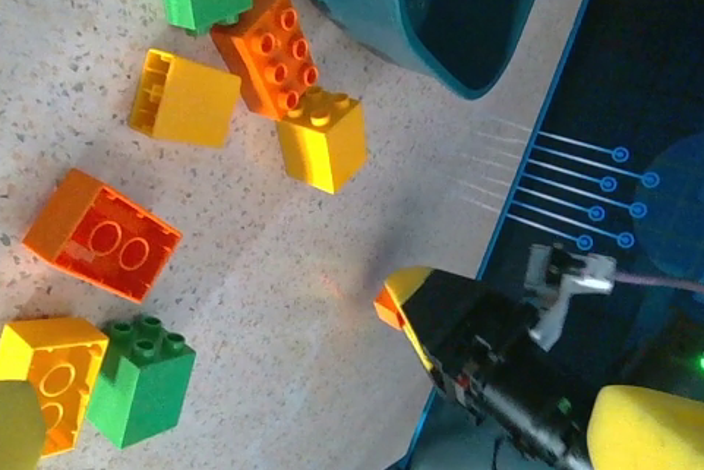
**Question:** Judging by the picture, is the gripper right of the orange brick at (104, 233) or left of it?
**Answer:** right

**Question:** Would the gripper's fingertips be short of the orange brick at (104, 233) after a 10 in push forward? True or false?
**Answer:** false

